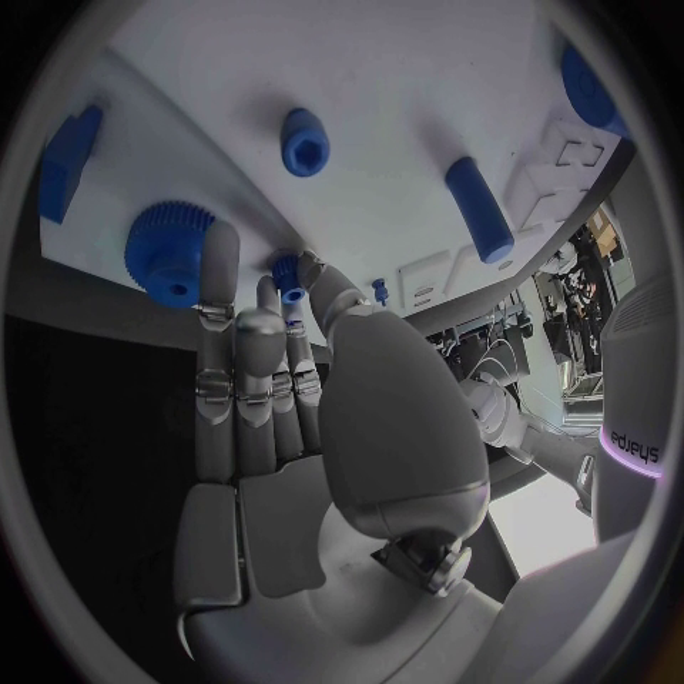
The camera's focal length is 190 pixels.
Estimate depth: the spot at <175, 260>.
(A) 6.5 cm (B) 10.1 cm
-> A
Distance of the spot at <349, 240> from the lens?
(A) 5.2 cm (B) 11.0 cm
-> B
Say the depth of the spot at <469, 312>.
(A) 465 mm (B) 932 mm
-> A
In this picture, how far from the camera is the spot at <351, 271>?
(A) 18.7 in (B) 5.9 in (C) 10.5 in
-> B
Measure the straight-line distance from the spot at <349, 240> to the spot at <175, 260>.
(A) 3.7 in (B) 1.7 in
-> A
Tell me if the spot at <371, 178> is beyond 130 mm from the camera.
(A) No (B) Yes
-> A
